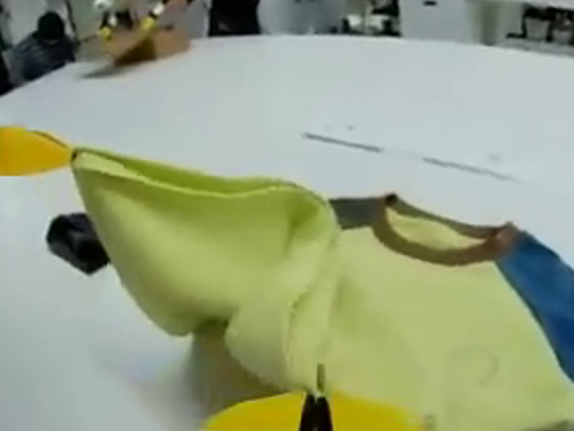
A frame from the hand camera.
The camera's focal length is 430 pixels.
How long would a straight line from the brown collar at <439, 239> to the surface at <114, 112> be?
29.7in
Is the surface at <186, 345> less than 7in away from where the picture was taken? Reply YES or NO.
NO
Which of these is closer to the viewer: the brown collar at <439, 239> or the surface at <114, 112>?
the brown collar at <439, 239>
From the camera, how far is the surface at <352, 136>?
21.9in
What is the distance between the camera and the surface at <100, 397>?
10.5in
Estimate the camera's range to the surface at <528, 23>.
150.2in
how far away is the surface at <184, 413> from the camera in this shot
9.9in
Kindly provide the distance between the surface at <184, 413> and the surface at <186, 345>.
2.4in
